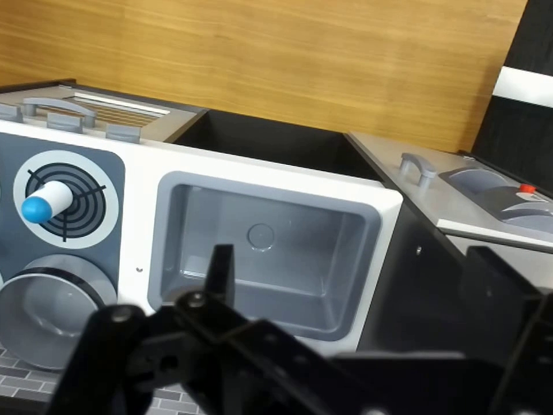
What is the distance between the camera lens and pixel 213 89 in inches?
36.81

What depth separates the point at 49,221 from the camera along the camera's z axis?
476 millimetres

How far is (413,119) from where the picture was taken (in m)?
0.959

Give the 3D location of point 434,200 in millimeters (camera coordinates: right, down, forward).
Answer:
(183, -8, 491)

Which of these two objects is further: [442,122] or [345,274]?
[442,122]

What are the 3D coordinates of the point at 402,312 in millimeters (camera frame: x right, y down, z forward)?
(130, 109, 439)

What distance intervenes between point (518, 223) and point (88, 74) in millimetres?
873

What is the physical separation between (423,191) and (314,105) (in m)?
0.490

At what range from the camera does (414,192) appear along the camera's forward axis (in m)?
0.506

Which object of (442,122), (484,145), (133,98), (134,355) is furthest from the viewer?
(484,145)

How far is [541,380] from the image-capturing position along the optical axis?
80mm

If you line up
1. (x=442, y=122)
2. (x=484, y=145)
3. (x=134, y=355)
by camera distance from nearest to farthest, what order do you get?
1. (x=134, y=355)
2. (x=442, y=122)
3. (x=484, y=145)

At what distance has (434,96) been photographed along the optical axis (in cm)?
94.4

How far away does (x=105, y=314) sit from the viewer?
106 mm

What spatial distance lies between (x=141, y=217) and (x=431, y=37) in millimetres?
741

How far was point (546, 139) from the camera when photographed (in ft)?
4.283

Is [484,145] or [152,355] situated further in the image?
[484,145]

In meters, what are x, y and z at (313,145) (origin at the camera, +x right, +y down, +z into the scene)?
(0.080, -0.133, 0.909)

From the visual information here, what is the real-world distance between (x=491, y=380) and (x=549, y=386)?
12 mm

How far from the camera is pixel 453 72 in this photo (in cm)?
92.8

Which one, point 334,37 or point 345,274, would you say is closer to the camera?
point 345,274

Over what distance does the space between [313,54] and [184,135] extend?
16.31 inches
